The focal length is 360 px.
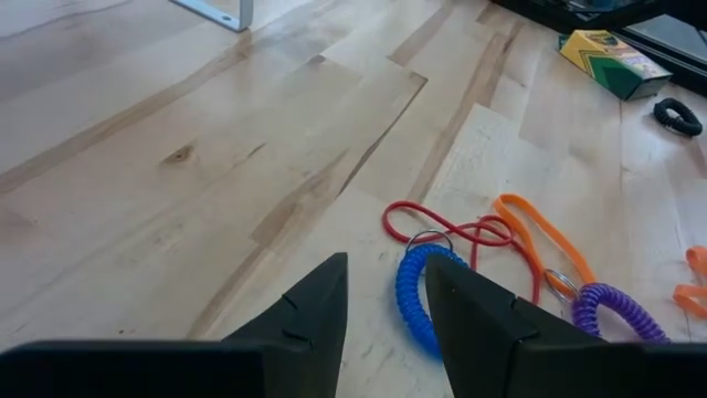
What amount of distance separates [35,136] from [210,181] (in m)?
0.089

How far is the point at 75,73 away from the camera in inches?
8.44

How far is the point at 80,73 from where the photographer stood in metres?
0.215

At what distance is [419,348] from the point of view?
158 mm

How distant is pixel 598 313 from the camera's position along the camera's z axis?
19.3cm

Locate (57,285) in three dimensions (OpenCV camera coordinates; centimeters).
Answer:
(-11.7, 3.3, 13.9)

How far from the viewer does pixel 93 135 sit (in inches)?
7.42

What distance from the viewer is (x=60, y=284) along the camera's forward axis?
5.50 inches

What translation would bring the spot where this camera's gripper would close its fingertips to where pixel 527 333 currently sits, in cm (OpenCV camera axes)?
(1.9, 0.3, -4.9)

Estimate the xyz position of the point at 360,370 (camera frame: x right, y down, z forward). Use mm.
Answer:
(2, 69, 146)

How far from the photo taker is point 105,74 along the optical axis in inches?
8.66

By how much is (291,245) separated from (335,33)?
0.230 meters

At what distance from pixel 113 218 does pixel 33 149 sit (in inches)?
2.35

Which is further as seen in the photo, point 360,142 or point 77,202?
point 360,142

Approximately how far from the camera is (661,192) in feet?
0.937

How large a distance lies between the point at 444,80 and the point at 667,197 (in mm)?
204

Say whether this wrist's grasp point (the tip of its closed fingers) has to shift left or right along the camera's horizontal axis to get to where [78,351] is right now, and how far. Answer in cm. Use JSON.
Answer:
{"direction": "left", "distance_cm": 3.7}

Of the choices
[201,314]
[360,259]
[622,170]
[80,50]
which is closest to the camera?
[201,314]

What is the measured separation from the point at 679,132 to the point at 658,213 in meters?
0.167

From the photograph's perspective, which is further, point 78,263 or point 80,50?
point 80,50

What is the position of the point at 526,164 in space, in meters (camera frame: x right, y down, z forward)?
(0.127, -0.029, 0.267)

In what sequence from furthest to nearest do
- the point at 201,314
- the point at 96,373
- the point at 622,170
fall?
the point at 622,170
the point at 201,314
the point at 96,373

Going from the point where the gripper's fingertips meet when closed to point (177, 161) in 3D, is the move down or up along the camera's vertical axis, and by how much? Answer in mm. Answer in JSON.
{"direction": "up", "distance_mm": 41}

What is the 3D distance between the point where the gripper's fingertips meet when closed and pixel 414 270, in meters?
0.064

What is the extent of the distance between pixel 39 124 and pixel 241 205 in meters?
0.115

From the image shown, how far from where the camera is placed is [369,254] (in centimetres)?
18.3
